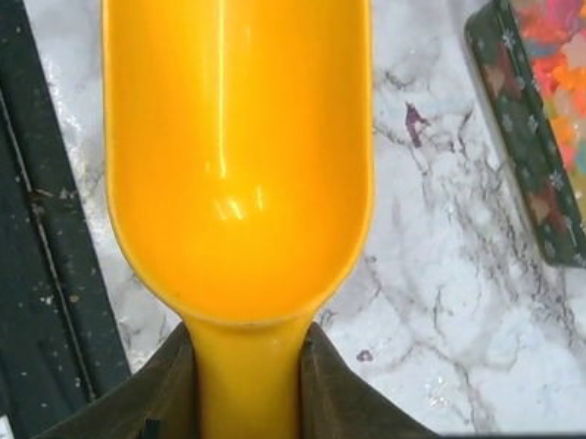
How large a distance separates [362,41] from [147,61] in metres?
0.05

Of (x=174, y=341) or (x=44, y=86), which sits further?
(x=44, y=86)

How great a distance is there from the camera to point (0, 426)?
331 millimetres

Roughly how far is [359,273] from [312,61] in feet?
0.76

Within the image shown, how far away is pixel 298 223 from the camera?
0.13 m

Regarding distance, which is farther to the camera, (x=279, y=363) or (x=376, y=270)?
(x=376, y=270)

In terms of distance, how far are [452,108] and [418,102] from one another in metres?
0.02

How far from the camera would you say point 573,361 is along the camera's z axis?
1.208 feet

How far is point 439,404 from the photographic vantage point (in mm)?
358

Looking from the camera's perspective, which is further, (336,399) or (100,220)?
(100,220)

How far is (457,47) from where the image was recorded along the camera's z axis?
0.37 m

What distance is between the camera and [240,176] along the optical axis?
13.9 cm

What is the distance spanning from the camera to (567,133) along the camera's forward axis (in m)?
0.36

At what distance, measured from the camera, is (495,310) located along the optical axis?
36.4cm

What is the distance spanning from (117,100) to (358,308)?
0.25 metres

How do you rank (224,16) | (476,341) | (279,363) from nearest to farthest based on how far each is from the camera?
(279,363) → (224,16) → (476,341)

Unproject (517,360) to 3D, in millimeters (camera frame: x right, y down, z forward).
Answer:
(143, 90, 365)

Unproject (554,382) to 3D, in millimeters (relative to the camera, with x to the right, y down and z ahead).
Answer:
(168, 104, 366)

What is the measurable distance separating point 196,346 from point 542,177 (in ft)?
0.90

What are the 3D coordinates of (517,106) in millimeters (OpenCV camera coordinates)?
(129, -64, 338)

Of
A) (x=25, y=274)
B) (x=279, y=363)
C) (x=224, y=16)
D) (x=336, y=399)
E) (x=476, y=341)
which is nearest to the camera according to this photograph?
(x=336, y=399)

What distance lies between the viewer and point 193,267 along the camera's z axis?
0.410ft
